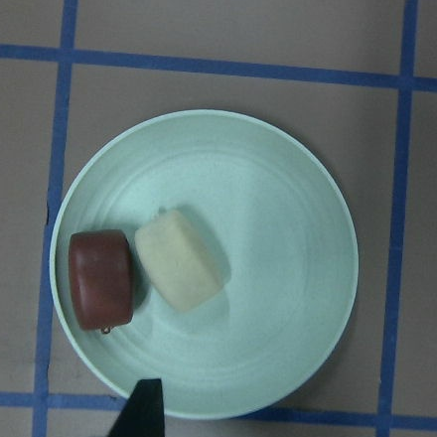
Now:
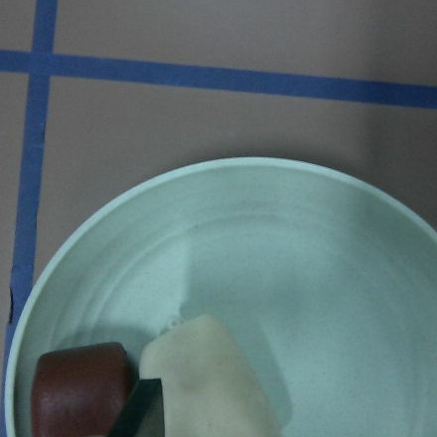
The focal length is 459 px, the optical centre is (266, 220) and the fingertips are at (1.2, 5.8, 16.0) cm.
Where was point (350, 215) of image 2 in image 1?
[263, 147]
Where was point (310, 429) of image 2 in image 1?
[243, 285]
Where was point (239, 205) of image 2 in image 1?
[195, 142]
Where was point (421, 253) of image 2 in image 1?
[306, 169]
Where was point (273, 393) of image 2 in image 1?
[218, 261]
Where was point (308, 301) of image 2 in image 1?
[240, 203]
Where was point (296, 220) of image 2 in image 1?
[231, 152]
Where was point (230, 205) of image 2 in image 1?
[190, 142]
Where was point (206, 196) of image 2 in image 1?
[173, 136]
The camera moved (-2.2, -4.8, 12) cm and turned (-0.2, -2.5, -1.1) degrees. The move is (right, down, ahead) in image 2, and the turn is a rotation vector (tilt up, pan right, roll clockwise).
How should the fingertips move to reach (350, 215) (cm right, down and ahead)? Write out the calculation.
Same point in image 1: (263, 147)
Lens distortion: small
With the camera's turn undone = (263, 147) rotated by (0.2, 2.5, 1.1) degrees = (284, 145)
Disparity in y = 145 − 215 = -70 px
Pixels from centre = 145 − 220 = -75 px
Depth = (focal length × move down − pixels from centre × move ahead) ÷ disparity = (459 × (-4.8) − (-75) × 12) ÷ (-70) = (-2203.2 − (-900)) ÷ (-70) = -1303.2 ÷ (-70) = 18.6 cm
Right of the camera = (x − centre x) × depth ÷ focal length = (350 − 266) × 18.6 ÷ 459 = 3.4 cm
Down from the camera = (y − centre y) × depth ÷ focal length = (215 − 220) × 18.6 ÷ 459 = -0.2 cm
Offset = (right, down, depth) − fingertips = (3.4, -0.2, 18.6) − (1.2, 5.8, 16.0) = (2.2, -6.0, 2.6) cm
Between the fingers? no
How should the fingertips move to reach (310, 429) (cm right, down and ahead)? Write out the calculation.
Same point in image 1: (243, 285)
Lens distortion: small
With the camera's turn undone = (243, 285) rotated by (0.2, 2.5, 1.1) degrees = (262, 283)
Disparity in y = 283 − 429 = -146 px
Pixels from centre = 283 − 220 = 63 px
Depth = (focal length × move down − pixels from centre × move ahead) ÷ disparity = (459 × (-4.8) − 63 × 12) ÷ (-146) = (-2203.2 − 756) ÷ (-146) = -2959.2 ÷ (-146) = 20.3 cm
Right of the camera = (x − centre x) × depth ÷ focal length = (310 − 266) × 20.3 ÷ 459 = 1.9 cm
Down from the camera = (y − centre y) × depth ÷ focal length = (429 − 220) × 20.3 ÷ 459 = 9.2 cm
Offset = (right, down, depth) − fingertips = (1.9, 9.2, 20.3) − (1.2, 5.8, 16.0) = (0.7, 3.4, 4.3) cm
Between the fingers? no
